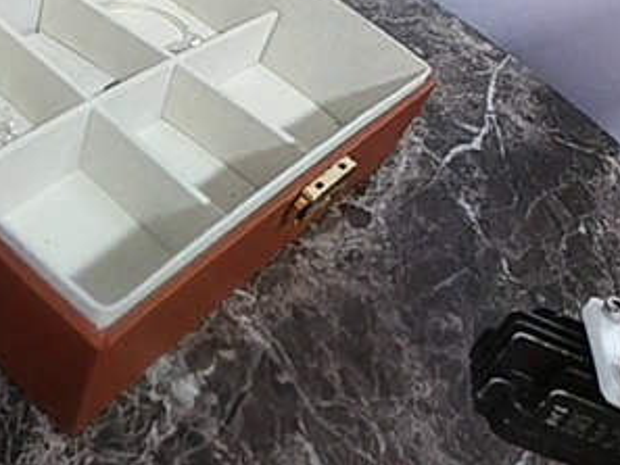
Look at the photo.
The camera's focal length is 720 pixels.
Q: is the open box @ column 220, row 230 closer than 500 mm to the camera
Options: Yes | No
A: Yes
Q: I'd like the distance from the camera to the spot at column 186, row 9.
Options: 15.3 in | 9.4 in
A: 15.3 in
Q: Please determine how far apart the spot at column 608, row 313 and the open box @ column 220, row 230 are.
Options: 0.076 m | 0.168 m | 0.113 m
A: 0.113 m
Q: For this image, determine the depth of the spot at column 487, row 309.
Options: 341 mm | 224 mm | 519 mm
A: 341 mm
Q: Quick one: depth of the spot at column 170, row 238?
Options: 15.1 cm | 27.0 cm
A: 27.0 cm
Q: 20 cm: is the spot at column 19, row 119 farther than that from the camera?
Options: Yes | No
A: Yes
